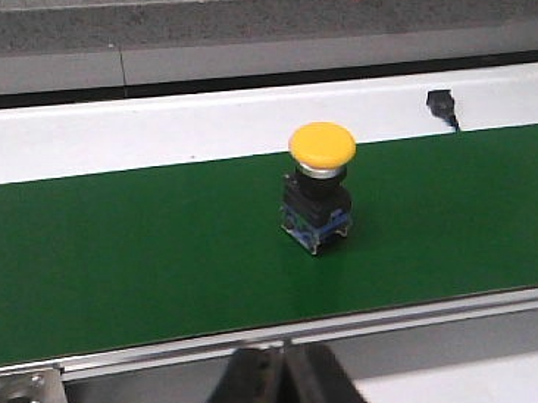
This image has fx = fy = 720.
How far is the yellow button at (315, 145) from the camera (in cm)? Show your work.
Real span: about 3.5 cm
Edge pixels: (290, 145), (354, 145)
Span in the image = 354 - 290 = 64 px
Distance = focal length * real span / span in the image = 720 * 3.5 / 64 = 39.4 cm
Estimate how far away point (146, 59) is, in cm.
64.7
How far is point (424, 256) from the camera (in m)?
0.440
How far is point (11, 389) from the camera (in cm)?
38.5
